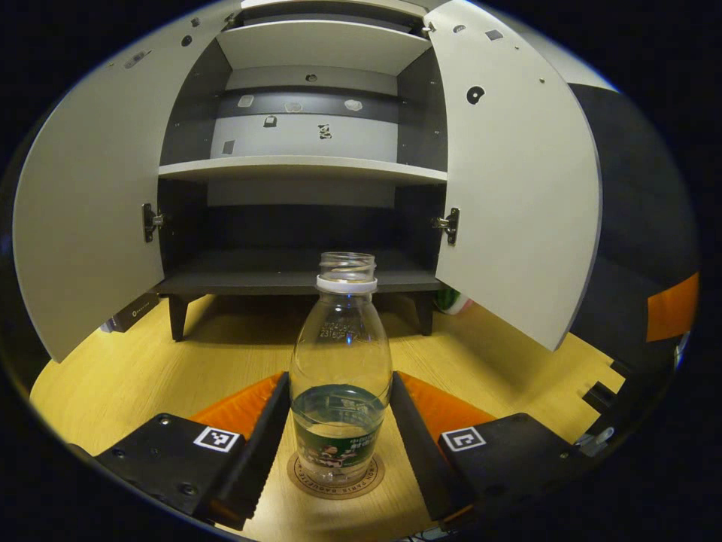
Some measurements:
### what is distance of the point at [441, 236] to the camera
Answer in centimetres.
37.1 cm.

### Find the distance between the point at [138, 221] and the camera. Answer in centimetres.
20.0 cm.

### Which has the larger distance to the camera, the point at [218, 186] or the point at [466, 230]?
The point at [218, 186].

### Need the farther of the point at [156, 376] and the point at [362, 117] from the camera.
The point at [362, 117].

### I need to know if the point at [162, 391] is closer than 8 cm to the camera.
No.

### distance from the point at [162, 391] to the point at [138, 221]? Answer in centimetres.
26.4 cm.

